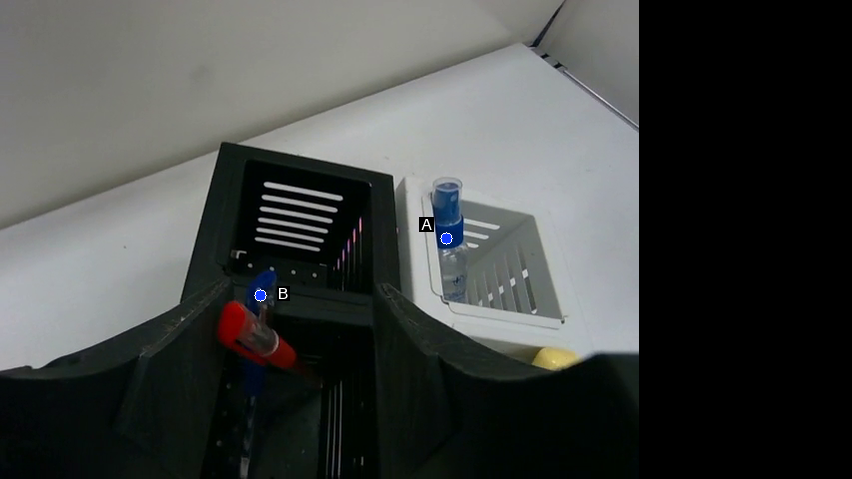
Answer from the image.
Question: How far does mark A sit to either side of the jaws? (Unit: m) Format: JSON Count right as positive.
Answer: {"right_m": 0.09}

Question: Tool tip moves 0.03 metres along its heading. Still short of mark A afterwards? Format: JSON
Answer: {"estimate": true}

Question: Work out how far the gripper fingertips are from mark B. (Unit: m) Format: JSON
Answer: {"estimate_m": 0.03}

